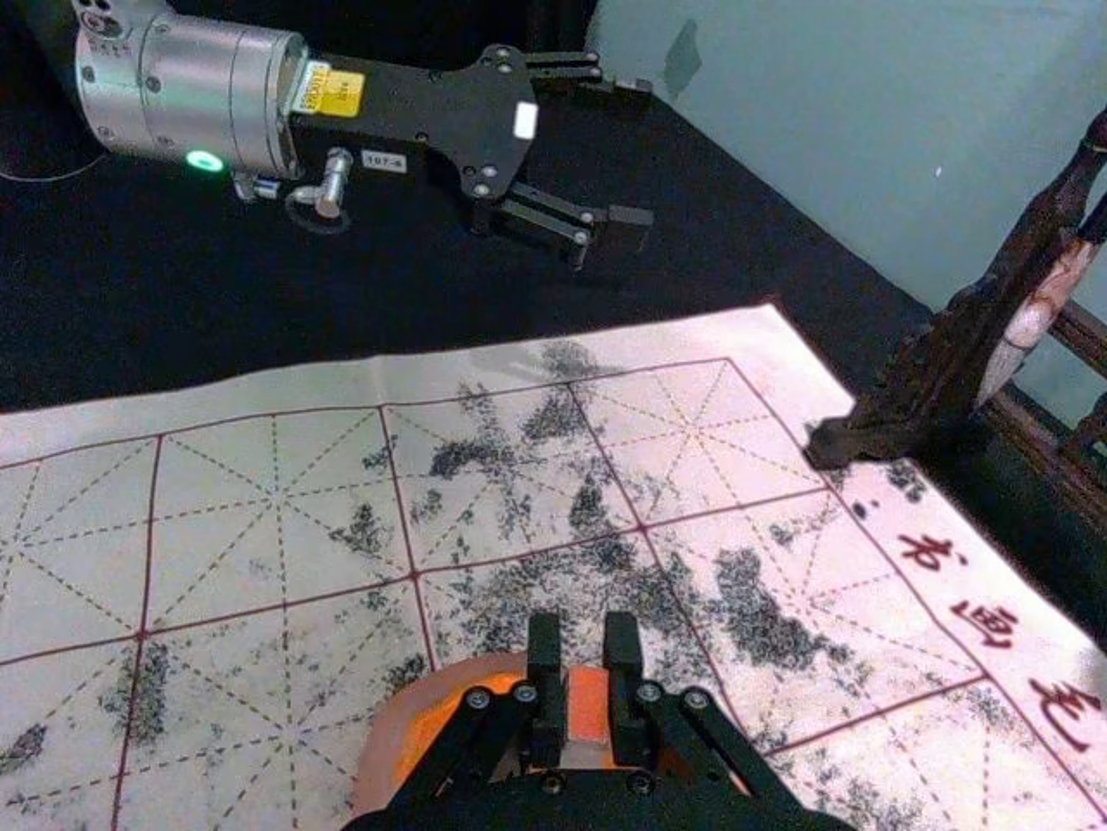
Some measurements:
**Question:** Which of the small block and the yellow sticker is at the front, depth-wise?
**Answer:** the small block

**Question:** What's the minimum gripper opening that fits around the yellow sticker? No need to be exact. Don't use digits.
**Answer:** two centimetres

